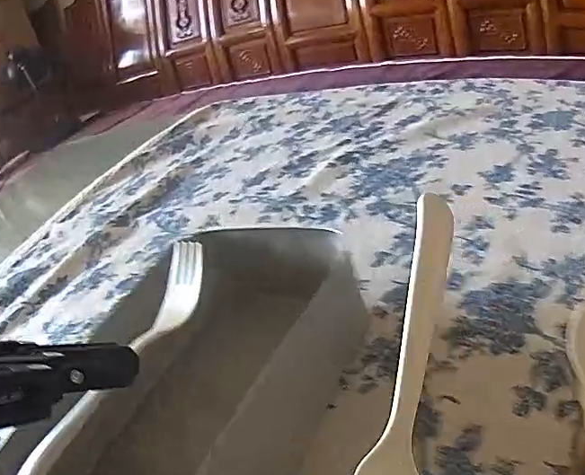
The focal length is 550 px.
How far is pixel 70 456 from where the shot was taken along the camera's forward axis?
259 mm

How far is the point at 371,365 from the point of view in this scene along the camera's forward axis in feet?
0.91

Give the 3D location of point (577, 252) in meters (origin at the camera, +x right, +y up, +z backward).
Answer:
(0.175, -0.002, -0.313)

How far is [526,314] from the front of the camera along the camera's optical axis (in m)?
0.28

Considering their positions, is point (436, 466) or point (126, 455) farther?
point (126, 455)

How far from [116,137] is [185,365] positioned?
717mm

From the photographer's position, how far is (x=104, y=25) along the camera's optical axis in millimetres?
1851

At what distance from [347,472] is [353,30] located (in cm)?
134.0

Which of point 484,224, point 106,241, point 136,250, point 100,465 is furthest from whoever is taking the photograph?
point 106,241

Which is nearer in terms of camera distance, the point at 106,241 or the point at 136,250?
the point at 136,250

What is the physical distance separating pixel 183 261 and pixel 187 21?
1.52 m

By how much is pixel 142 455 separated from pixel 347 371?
0.12 m

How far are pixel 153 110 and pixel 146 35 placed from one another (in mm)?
352

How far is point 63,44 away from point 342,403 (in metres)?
2.15

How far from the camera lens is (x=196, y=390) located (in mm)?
300

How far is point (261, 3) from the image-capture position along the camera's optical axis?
1.50 m

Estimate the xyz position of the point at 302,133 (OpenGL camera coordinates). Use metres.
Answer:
(0.010, 0.120, -0.630)

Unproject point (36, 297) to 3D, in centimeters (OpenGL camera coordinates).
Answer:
(-24.2, -4.4, -48.4)

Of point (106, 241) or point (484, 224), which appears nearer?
point (484, 224)

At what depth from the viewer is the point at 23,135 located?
181.9cm

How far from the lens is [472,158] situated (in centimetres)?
46.2

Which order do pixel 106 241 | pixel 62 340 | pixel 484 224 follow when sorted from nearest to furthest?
pixel 484 224
pixel 62 340
pixel 106 241

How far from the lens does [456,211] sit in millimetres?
391
